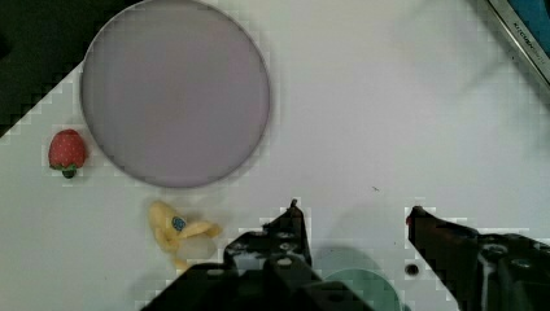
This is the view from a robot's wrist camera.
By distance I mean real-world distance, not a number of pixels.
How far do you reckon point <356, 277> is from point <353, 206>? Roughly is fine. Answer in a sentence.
I get 9 cm.

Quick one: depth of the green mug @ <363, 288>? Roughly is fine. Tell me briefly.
About 52 cm from the camera.

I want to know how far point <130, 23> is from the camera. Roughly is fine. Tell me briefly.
Roughly 50 cm.

